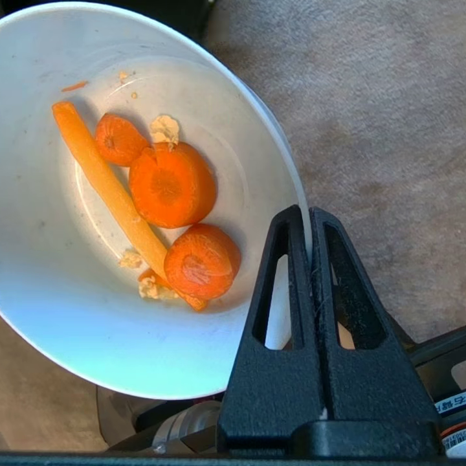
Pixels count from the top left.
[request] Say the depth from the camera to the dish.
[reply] Roughly 14.8 centimeters.
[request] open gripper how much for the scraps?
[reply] roughly 2.9 centimeters
